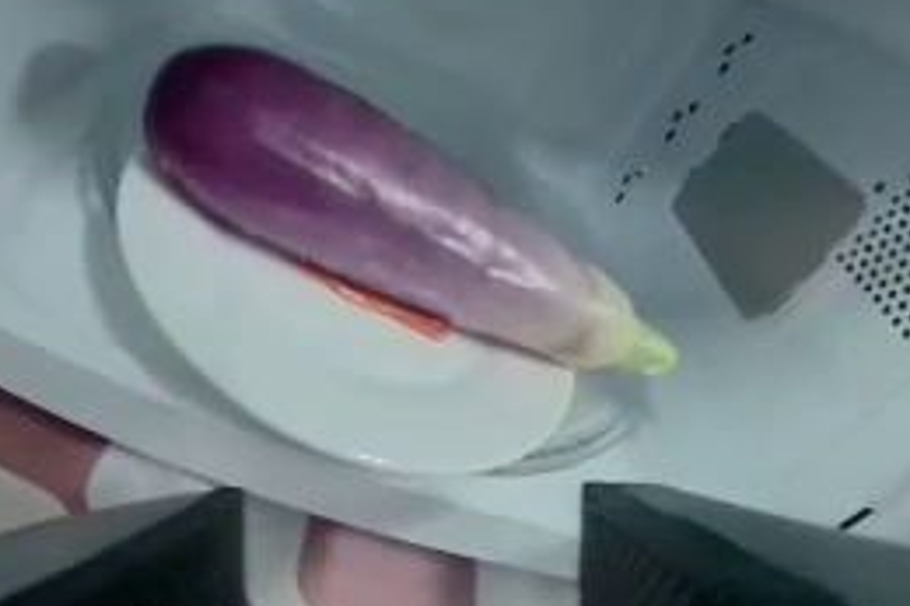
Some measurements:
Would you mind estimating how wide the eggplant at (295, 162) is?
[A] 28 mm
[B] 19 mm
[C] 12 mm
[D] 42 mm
[D]
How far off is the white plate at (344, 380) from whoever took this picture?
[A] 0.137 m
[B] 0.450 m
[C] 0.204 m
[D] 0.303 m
[A]
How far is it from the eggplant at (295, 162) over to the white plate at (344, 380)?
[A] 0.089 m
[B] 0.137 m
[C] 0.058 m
[C]
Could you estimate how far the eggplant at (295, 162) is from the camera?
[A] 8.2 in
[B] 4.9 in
[B]
